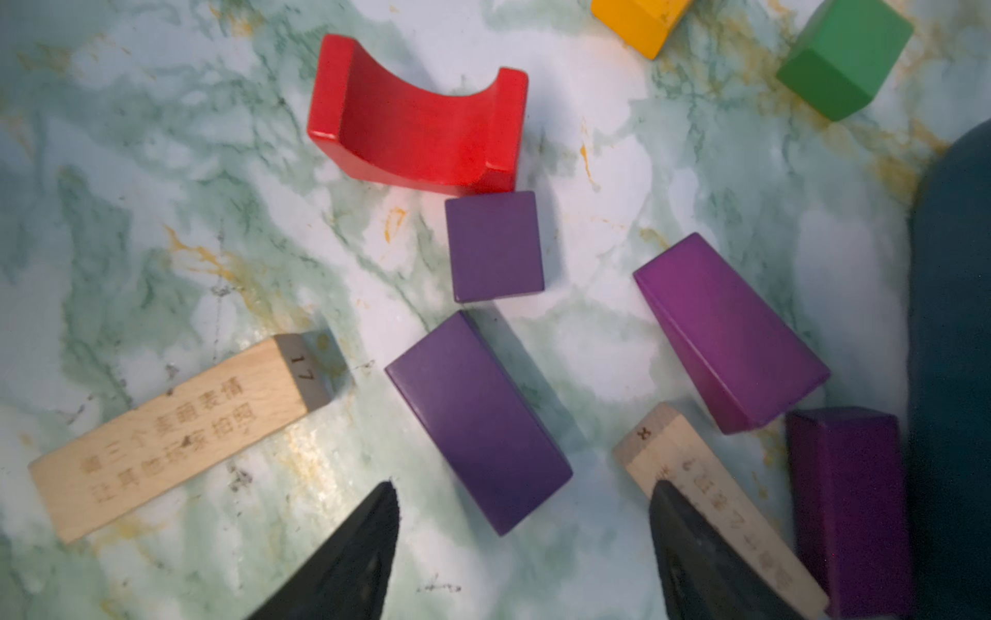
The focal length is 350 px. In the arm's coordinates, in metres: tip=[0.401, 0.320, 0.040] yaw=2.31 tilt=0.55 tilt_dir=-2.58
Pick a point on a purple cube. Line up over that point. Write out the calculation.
Purple cube: at (494, 245)
Going straight down, the gripper lands at: (511, 478)
Error right in the picture ≈ -0.007 m
Error up in the picture ≈ 0.068 m
Picture right, in the arm's axes = (cos(yaw), sin(yaw)) = (cos(2.31), sin(2.31)) = (-0.674, 0.739)
Picture up, in the arm's axes = (-sin(yaw), cos(yaw)) = (-0.739, -0.674)
Move = error right * picture right + error up * picture up = -0.007 * (-0.674, 0.739) + 0.068 * (-0.739, -0.674) = (-0.046, -0.051) m
New position = tip + move = (0.401, 0.320) + (-0.046, -0.051) = (0.355, 0.269) m
Length of the move = sqrt((-0.046)^2 + (-0.051)^2) = 0.069 m
Lined up before the move (within 0.02 m)? 0.069 >= 0.02, so no
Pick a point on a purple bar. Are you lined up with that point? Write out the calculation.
Purple bar: at (477, 421)
Going straight down, the gripper lands at: (511, 478)
Error right in the picture ≈ -0.011 m
Error up in the picture ≈ 0.016 m
Picture right, in the arm's axes = (cos(yaw), sin(yaw)) = (cos(2.31), sin(2.31)) = (-0.674, 0.739)
Picture up, in the arm's axes = (-sin(yaw), cos(yaw)) = (-0.739, -0.674)
Move = error right * picture right + error up * picture up = -0.011 * (-0.674, 0.739) + 0.016 * (-0.739, -0.674) = (-0.004, -0.019) m
New position = tip + move = (0.401, 0.320) + (-0.004, -0.019) = (0.397, 0.301) m
Length of the move = sqrt((-0.004)^2 + (-0.019)^2) = 0.019 m
Lined up (within 0.02 m)? 0.019 < 0.02, so yes
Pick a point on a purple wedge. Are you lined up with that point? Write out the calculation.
Purple wedge: at (729, 332)
Going straight down, the gripper lands at: (511, 478)
Error right in the picture ≈ 0.072 m
Error up in the picture ≈ 0.044 m
Picture right, in the arm's axes = (cos(yaw), sin(yaw)) = (cos(2.31), sin(2.31)) = (-0.674, 0.739)
Picture up, in the arm's axes = (-sin(yaw), cos(yaw)) = (-0.739, -0.674)
Move = error right * picture right + error up * picture up = 0.072 * (-0.674, 0.739) + 0.044 * (-0.739, -0.674) = (-0.081, 0.024) m
New position = tip + move = (0.401, 0.320) + (-0.081, 0.024) = (0.320, 0.344) m
Length of the move = sqrt((-0.081)^2 + 0.024^2) = 0.084 m
Lined up (within 0.02 m)? 0.084 >= 0.02, so no
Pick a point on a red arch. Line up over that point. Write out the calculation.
Red arch: at (412, 123)
Going straight down, the gripper lands at: (511, 478)
Error right in the picture ≈ -0.033 m
Error up in the picture ≈ 0.105 m
Picture right, in the arm's axes = (cos(yaw), sin(yaw)) = (cos(2.31), sin(2.31)) = (-0.674, 0.739)
Picture up, in the arm's axes = (-sin(yaw), cos(yaw)) = (-0.739, -0.674)
Move = error right * picture right + error up * picture up = -0.033 * (-0.674, 0.739) + 0.105 * (-0.739, -0.674) = (-0.055, -0.095) m
New position = tip + move = (0.401, 0.320) + (-0.055, -0.095) = (0.346, 0.225) m
Length of the move = sqrt((-0.055)^2 + (-0.095)^2) = 0.110 m
Lined up before the move (within 0.02 m)? 0.110 >= 0.02, so no
